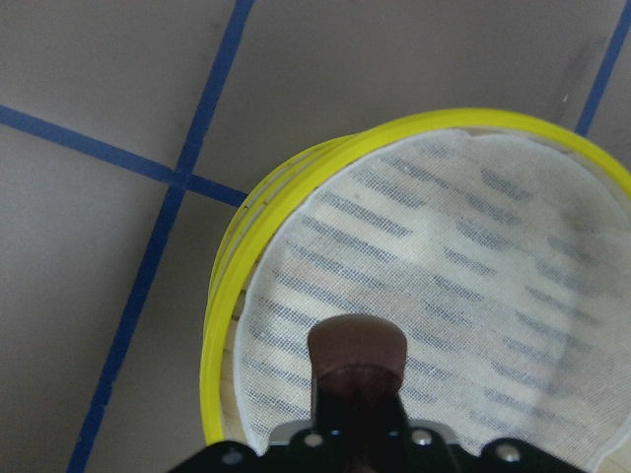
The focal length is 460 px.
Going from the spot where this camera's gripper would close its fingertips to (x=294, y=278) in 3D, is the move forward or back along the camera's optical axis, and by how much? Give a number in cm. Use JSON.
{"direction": "forward", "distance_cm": 5.0}

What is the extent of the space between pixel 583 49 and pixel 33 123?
1.171 feet

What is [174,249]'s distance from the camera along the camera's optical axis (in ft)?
0.92

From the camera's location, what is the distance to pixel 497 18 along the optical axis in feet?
0.99

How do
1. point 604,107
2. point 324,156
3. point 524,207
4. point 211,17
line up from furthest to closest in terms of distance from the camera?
point 604,107 > point 211,17 > point 524,207 > point 324,156

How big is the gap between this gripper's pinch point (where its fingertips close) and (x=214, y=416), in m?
0.06

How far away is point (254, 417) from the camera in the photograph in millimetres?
211

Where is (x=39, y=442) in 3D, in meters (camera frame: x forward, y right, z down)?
(0.280, -0.173, 0.128)

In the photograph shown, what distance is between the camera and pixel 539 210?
0.23 m

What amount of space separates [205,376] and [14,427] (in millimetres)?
184

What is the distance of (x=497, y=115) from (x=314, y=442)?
0.475ft

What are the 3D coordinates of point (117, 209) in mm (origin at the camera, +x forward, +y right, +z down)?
(272, -121, -16)

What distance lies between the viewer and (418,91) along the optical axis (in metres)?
0.30

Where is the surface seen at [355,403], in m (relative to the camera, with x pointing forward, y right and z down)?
(0.136, 0.011, 0.050)

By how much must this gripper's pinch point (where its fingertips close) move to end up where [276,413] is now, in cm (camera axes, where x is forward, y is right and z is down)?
(5.4, -3.2, 2.5)

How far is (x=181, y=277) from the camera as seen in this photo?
0.28 meters

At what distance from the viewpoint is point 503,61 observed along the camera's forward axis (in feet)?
1.00

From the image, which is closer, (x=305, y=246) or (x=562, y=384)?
(x=305, y=246)

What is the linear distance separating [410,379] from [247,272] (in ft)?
0.35

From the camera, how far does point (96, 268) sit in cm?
27.4

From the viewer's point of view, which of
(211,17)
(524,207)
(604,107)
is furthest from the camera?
(604,107)

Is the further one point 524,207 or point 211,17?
point 211,17

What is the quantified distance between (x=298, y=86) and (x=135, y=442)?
24.9 centimetres

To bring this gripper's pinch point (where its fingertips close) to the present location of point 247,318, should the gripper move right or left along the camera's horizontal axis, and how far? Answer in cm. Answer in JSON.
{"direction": "left", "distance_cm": 4.4}

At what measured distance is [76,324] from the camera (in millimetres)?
276

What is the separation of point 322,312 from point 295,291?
17mm
